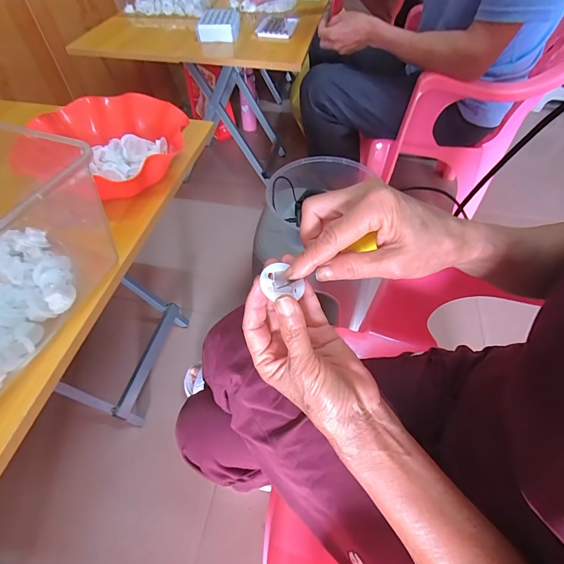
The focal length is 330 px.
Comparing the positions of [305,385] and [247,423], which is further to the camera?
[247,423]

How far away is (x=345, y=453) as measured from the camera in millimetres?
230

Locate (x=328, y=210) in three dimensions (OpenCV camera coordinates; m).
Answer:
(0.033, -0.052, 0.237)

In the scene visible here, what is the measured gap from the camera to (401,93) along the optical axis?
801mm

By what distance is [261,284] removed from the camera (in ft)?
0.772

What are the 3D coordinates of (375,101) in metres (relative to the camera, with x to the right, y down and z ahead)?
(0.228, -0.440, 0.806)

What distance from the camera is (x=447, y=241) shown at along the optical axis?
0.221m

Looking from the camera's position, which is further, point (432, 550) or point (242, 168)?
point (242, 168)

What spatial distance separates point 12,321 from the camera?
33.7cm

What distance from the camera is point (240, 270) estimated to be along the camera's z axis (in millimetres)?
1065

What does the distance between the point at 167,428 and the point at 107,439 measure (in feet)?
0.444

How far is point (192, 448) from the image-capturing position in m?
0.357

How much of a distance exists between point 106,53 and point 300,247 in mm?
699

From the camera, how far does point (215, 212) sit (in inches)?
45.82

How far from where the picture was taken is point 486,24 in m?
0.619

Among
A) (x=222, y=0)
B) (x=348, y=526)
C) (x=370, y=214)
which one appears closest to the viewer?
(x=370, y=214)

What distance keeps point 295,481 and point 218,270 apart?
0.806m

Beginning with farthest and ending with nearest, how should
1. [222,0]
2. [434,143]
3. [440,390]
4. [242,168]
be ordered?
[242,168]
[222,0]
[434,143]
[440,390]

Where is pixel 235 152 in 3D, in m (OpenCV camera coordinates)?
(-0.208, -0.576, 1.474)

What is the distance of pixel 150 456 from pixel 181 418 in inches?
18.44

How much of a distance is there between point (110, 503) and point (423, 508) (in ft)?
2.308

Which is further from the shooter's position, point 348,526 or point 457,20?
point 457,20

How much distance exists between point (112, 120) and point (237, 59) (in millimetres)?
390
